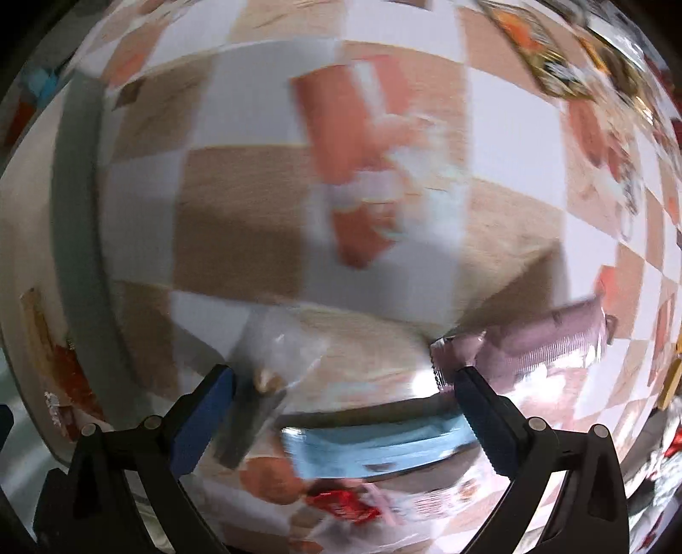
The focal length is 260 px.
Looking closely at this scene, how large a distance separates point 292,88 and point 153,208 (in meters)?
0.09

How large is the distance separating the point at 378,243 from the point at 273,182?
5.0 cm

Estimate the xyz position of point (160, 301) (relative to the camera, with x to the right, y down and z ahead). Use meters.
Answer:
(-0.091, 0.005, 0.110)

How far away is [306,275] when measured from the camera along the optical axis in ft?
0.35

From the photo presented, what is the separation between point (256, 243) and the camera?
4.13 inches

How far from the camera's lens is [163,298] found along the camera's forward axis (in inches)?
4.31

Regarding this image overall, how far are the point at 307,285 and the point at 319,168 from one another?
0.05m

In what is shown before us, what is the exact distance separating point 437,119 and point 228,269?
11.4cm

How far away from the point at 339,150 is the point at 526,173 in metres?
0.09

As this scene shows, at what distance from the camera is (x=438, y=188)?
100 mm

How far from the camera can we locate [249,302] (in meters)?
0.11

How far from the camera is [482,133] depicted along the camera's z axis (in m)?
0.09

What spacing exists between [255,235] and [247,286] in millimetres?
22

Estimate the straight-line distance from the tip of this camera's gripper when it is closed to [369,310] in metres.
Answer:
0.04

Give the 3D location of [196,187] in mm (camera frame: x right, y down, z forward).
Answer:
(-66, -47, 99)

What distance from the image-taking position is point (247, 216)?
10.2 centimetres

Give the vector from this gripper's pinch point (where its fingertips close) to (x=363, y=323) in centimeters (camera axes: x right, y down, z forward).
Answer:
(0.8, -2.2, -1.7)

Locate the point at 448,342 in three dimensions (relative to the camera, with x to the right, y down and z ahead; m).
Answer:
(0.049, 0.024, 0.113)

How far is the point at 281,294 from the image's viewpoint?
0.11 m

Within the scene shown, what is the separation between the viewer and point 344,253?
0.11m

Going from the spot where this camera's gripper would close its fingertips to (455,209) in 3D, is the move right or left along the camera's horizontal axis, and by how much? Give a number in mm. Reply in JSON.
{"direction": "right", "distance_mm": 48}
